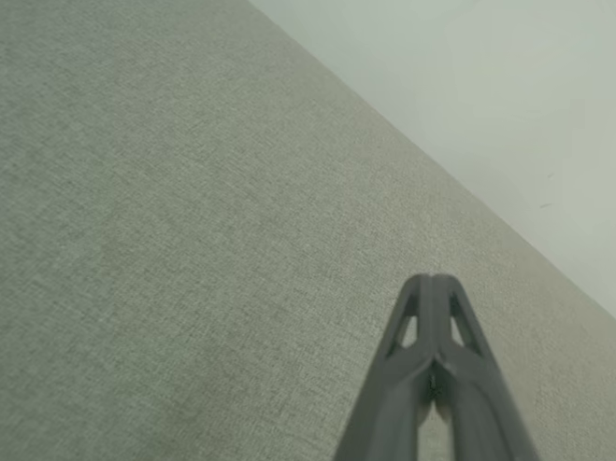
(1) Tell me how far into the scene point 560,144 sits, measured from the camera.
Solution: Depth: 556 mm.
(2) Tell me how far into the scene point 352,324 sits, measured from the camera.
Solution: Depth: 221 mm.
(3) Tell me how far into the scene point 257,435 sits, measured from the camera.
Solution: Depth: 171 mm.
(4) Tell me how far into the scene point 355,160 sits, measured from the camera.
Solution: Depth: 324 mm.
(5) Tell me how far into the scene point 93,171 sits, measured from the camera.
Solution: Depth: 209 mm.
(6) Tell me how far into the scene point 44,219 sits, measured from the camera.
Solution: Depth: 185 mm.
